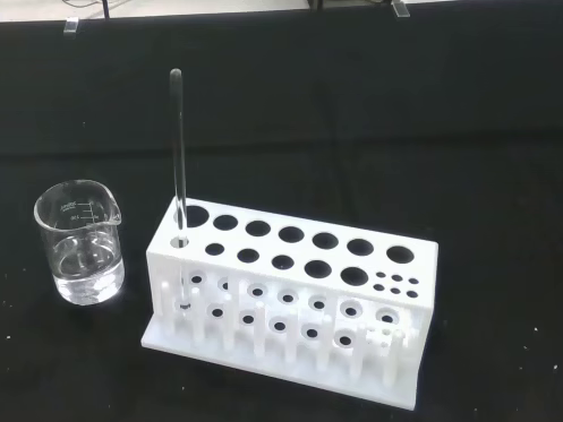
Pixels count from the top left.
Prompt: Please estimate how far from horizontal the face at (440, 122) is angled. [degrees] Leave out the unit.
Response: 0

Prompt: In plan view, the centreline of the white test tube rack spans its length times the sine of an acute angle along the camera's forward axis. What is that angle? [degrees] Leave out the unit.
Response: 12

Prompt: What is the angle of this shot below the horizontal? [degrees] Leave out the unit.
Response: 44

